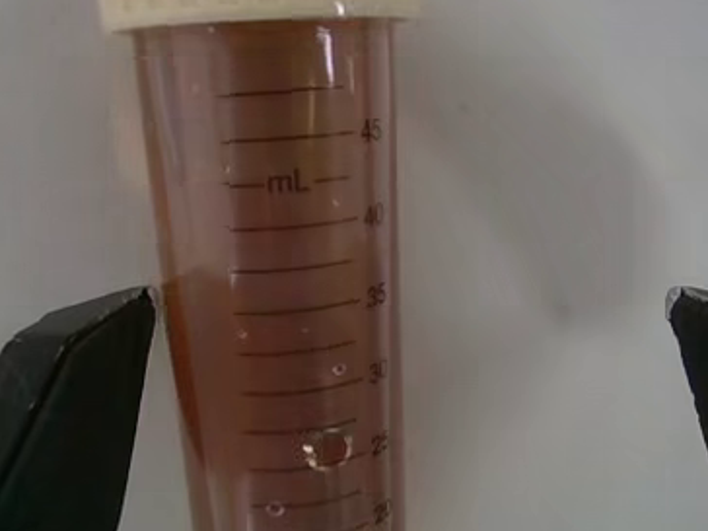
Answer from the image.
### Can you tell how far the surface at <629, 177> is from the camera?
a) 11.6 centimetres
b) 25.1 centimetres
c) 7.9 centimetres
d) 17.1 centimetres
a

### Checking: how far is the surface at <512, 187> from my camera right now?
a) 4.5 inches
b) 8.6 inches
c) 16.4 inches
a

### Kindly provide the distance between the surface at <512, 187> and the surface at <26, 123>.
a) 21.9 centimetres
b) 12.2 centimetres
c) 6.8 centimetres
c

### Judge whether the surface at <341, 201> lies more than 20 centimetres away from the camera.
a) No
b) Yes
a

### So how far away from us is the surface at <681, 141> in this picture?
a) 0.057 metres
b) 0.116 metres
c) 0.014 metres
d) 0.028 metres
b

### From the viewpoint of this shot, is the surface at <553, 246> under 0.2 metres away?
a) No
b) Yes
b

